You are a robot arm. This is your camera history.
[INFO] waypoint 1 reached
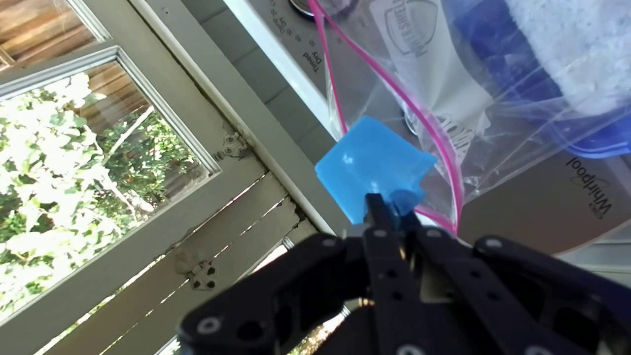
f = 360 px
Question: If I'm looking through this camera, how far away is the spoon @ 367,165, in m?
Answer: 0.173 m

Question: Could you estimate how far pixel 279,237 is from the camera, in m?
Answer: 0.587 m

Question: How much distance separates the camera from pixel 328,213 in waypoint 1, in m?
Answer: 0.565 m

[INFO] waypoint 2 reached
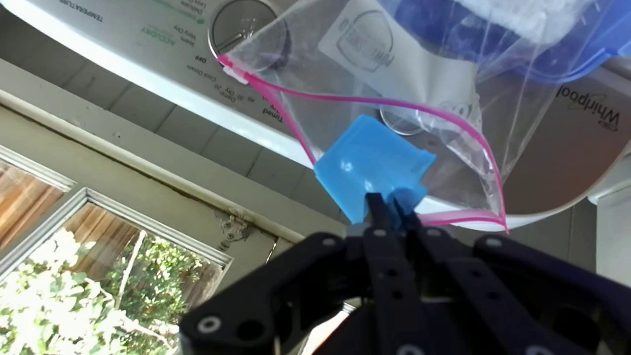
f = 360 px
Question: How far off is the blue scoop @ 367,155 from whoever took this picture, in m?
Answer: 0.176 m

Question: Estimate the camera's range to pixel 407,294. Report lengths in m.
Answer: 0.089 m

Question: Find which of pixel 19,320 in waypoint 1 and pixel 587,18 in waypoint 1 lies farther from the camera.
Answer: pixel 19,320 in waypoint 1

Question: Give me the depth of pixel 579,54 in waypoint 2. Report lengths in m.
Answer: 0.293 m

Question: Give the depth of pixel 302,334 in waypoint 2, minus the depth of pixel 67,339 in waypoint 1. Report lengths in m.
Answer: -0.339 m

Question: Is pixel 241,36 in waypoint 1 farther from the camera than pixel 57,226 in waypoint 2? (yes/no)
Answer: yes

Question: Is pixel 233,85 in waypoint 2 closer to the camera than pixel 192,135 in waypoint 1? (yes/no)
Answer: yes

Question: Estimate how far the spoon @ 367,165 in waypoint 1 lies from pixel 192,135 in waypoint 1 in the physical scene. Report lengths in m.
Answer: 0.454 m

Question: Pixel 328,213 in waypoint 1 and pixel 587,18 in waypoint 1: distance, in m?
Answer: 0.393 m

